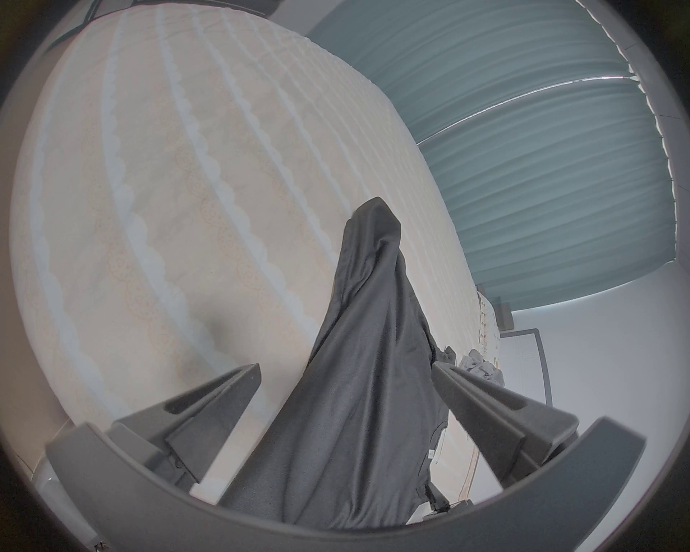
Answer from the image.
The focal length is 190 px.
proximity winner the surface at (397, 156) vs the surface at (325, 347):
the surface at (325, 347)
nearest pick (the surface at (481, 283), the surface at (185, 332)):
the surface at (185, 332)
depth at the surface at (335, 267):
20.9 cm
the surface at (481, 337) depth estimate:
93.8 cm
est. distance the surface at (325, 347) to the surface at (335, 267):
8.8 cm
camera depth of the surface at (337, 444):
14.4 cm
